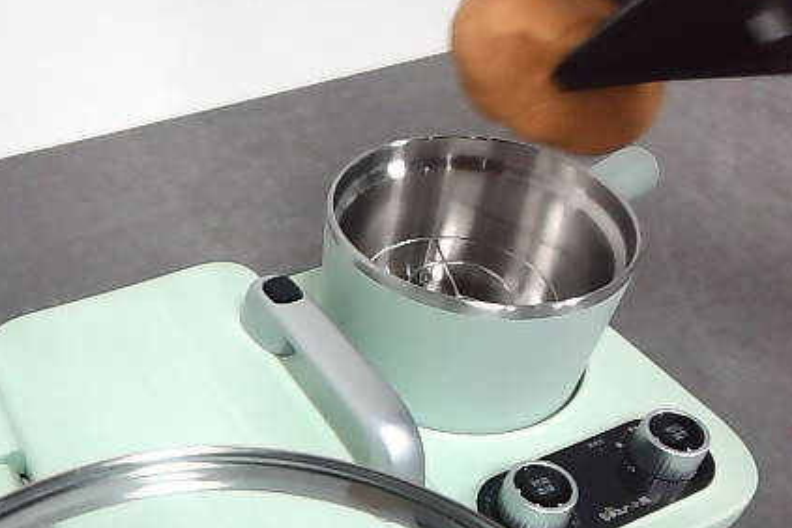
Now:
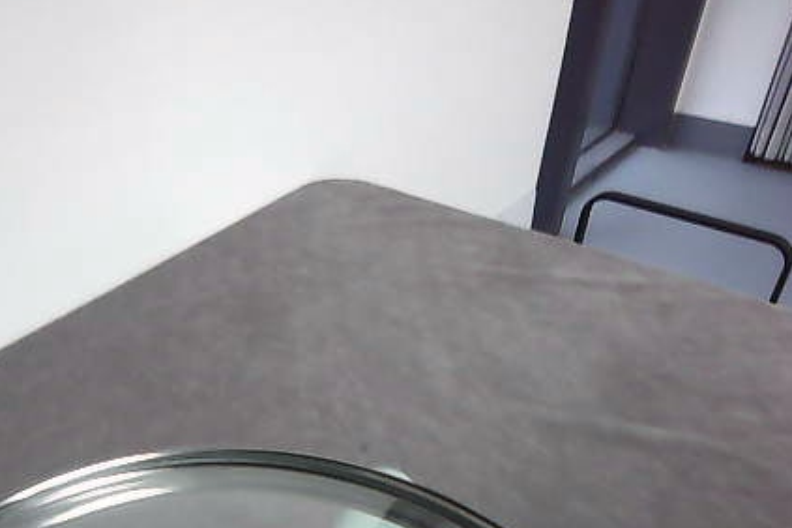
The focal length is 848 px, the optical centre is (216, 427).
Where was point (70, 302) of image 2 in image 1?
[420, 50]
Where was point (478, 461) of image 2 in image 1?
[726, 228]
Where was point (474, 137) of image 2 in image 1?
out of view
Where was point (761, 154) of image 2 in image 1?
out of view
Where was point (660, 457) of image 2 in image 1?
out of view
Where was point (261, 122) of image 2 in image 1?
out of view
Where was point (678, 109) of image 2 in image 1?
out of view
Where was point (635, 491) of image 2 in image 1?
out of view
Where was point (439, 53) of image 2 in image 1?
out of view
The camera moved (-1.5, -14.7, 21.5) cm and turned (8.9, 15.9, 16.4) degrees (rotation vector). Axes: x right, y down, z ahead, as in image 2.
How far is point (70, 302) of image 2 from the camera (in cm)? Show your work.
Match in image 1: (420, 50)
Lens distortion: small
Corrected for the turn = (420, 50) rotated by (-8.9, -15.9, -16.4) degrees = (90, 195)
Shift in y = 195 - 302 = -107 px
Pixels from centre = 195 - 427 = -232 px
Depth = (focal length × move down - pixels from centre × move ahead) / shift = (848 × (-14.7) - (-232) × 21.5) / (-107) = (-12465.6 - (-4988)) / (-107) = -7477.6 / (-107) = 69.9 cm
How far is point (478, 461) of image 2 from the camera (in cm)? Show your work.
Match in image 1: (726, 228)
Lens distortion: small
Corrected for the turn = (726, 228) rotated by (-8.9, -15.9, -16.4) degrees = (391, 289)
Shift in y = 289 - 461 = -172 px
Pixels from centre = 289 - 427 = -138 px
Depth = (focal length × move down - pixels from centre × move ahead) / shift = (848 × (-14.7) - (-138) × 21.5) / (-172) = (-12465.6 - (-2967)) / (-172) = -9498.6 / (-172) = 55.2 cm
